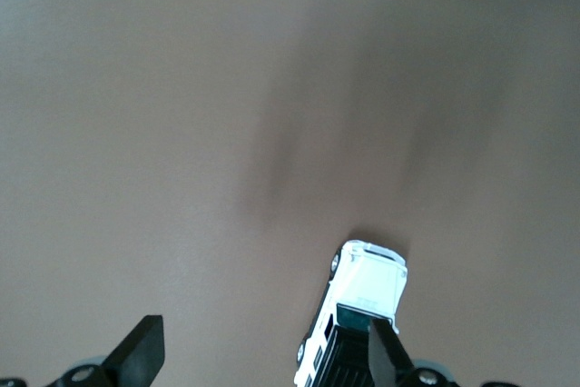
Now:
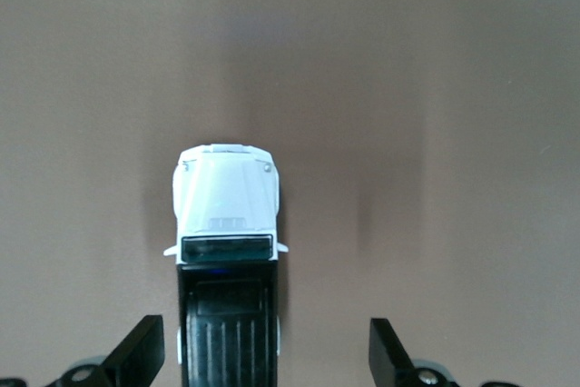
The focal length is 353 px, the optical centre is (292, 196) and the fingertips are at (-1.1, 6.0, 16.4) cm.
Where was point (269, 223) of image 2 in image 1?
[392, 310]
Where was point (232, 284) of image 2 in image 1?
[362, 347]
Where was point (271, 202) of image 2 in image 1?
[397, 296]
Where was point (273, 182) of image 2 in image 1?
[403, 283]
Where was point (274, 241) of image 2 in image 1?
[393, 324]
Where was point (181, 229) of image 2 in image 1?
[337, 297]
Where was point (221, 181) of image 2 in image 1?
[372, 274]
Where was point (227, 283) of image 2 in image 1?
[359, 346]
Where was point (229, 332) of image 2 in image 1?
[350, 375]
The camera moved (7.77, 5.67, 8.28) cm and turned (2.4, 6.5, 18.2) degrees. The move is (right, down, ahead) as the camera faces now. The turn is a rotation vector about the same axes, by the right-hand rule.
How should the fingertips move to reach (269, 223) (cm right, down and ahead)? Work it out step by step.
Match in image 1: (392, 310)
Lens distortion: small
Corrected for the turn = (392, 310) rotated by (-2.4, -6.5, -18.2) degrees = (383, 292)
Disparity in x = 383 - 269 = 114 px
Pixels from centre = 383 - 292 = 91 px
Depth = (focal length × move right - pixels from centre × move ahead) / disparity = (353 × 7.77 - 91 × 8.28) / 114 = (2742.81 - 753.48) / 114 = 1989.33 / 114 = 17.5 cm
Right of the camera = (x - centre x) × depth / focal length = (269 - 292) × 17.5 / 353 = -1.1 cm
Down from the camera = (y - centre y) × depth / focal length = (223 - 196) × 17.5 / 353 = 1.3 cm
From the fingertips = (right, down, depth) - fingertips = (-1.1, 1.3, 17.5) - (-1.1, 6.0, 16.4) = (0.0, -4.7, 1.1) cm
Would the fingertips close on that exact spot? no
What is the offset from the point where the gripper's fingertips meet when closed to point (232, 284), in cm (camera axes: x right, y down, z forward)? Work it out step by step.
Match in image 1: (362, 347)
Lens distortion: small
Corrected for the turn = (362, 347) rotated by (-2.4, -6.5, -18.2) degrees = (368, 338)
Disparity in x = 368 - 232 = 136 px
Pixels from centre = 368 - 292 = 76 px
Depth = (focal length × move right - pixels from centre × move ahead) / disparity = (353 × 7.77 - 76 × 8.28) / 136 = (2742.81 - 629.28) / 136 = 2113.53 / 136 = 15.5 cm
Right of the camera = (x - centre x) × depth / focal length = (232 - 292) × 15.5 / 353 = -2.6 cm
Down from the camera = (y - centre y) × depth / focal length = (284 - 196) × 15.5 / 353 = 3.9 cm
From the fingertips = (right, down, depth) - fingertips = (-2.6, 3.9, 15.5) - (-1.1, 6.0, 16.4) = (-1.5, -2.1, -0.9) cm
Would the fingertips close on that exact spot? no
